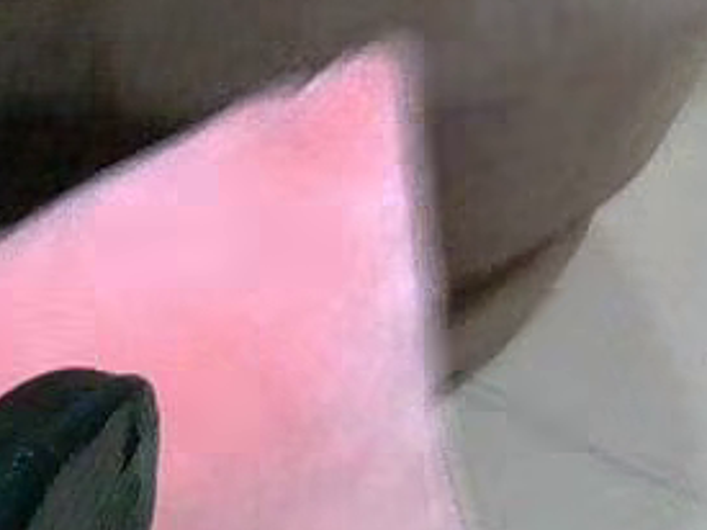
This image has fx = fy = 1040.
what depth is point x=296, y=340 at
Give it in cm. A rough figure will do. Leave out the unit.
40
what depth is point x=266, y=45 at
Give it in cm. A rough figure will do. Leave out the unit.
43
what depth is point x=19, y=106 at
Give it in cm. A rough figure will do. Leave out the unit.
41
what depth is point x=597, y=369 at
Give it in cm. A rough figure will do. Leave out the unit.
89
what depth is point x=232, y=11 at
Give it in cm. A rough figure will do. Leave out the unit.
43
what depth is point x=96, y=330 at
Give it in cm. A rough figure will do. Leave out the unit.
37
